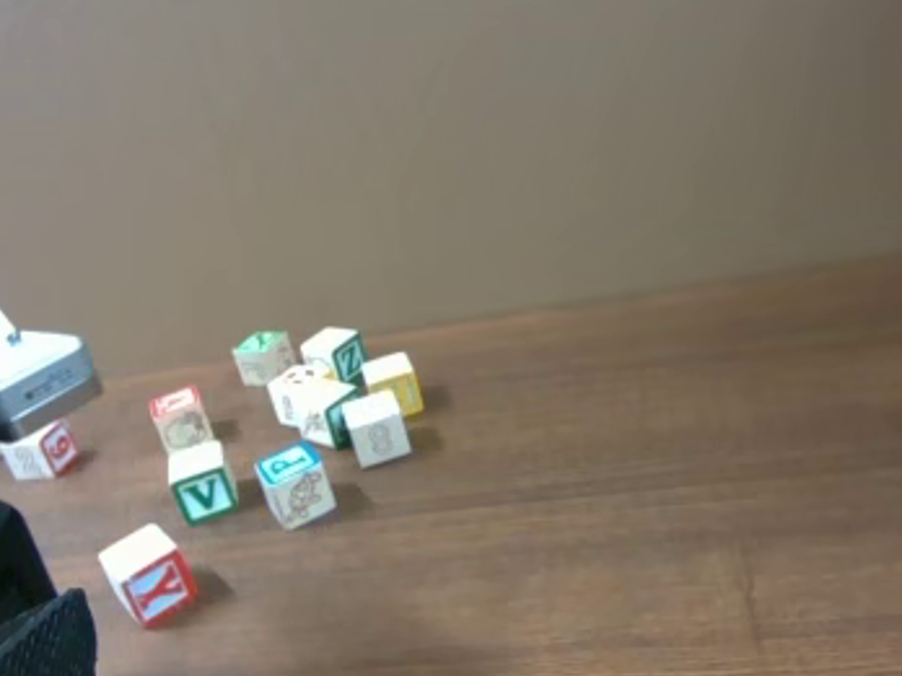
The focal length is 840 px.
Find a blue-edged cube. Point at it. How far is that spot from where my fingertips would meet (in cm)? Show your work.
Where the fingertips would meet: at (497, 643), depth ≈ 9.5 cm
Blue-edged cube: at (200, 475), depth ≈ 45.3 cm
Forward = object depth - fingertip depth = 45.3 - 9.5 = 35.8 cm
Right of the fingertips ≈ -16.1 cm
Down from the fingertips ≈ 4.1 cm
Distance = √(forward² + right² + down²) = √(35.8² + (-16.1)² + 4.1²) = 39.5 cm
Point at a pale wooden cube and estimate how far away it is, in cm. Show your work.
Position in the image: (141, 560)
Edge pixels: (127, 536), (172, 615)
Size in the image = √((172 - 127)² + (615 - 536)²) = 91 px
Real size ≈ 4.2 cm
Distance from the camera = focal length · real size / size in the image = 840 · 4.2 / 91 = 38.8 cm
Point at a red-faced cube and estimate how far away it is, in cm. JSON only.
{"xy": [177, 410], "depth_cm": 52.3}
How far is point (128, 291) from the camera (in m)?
0.650
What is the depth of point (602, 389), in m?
0.510
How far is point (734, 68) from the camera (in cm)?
55.9
